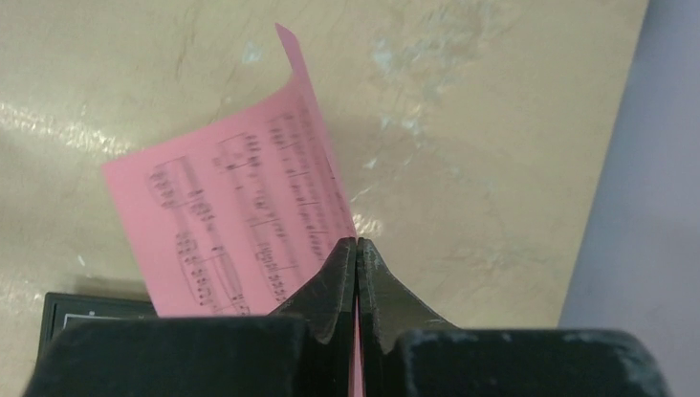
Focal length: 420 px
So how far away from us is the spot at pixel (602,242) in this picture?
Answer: approximately 15.2 in
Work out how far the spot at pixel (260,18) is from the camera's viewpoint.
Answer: approximately 13.4 in
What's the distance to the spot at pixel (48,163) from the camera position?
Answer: approximately 12.9 in
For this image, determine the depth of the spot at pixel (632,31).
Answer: approximately 15.1 in
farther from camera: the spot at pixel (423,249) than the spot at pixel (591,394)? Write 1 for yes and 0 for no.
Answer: 1
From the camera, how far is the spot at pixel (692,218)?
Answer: approximately 12.2 in
